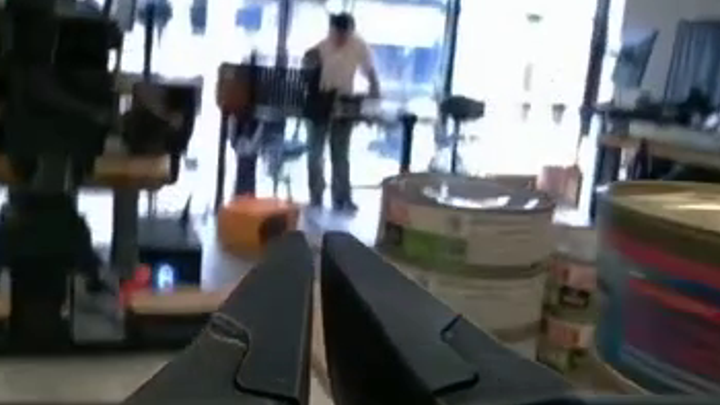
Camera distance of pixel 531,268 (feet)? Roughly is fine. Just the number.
1

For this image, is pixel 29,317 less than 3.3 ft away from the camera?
Yes

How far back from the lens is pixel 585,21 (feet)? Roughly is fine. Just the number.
16

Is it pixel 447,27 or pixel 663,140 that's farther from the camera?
pixel 447,27

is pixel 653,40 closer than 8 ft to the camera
No

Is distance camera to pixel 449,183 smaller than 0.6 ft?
No

